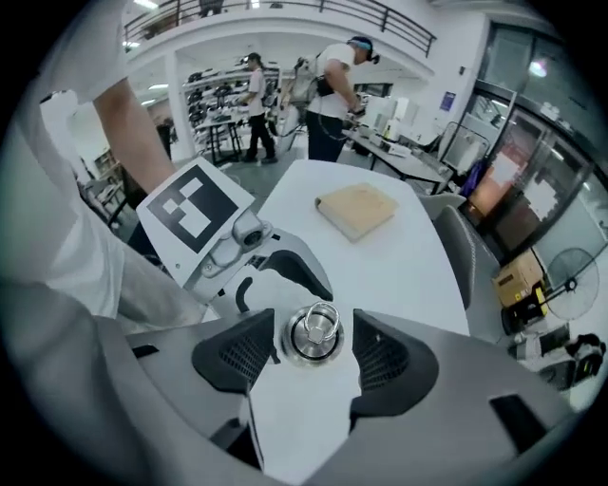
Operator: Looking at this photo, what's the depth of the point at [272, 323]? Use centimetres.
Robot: About 9.1 cm
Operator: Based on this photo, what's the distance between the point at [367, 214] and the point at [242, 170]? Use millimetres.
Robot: About 2476 mm
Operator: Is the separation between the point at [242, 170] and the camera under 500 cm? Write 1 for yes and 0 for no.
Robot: 1
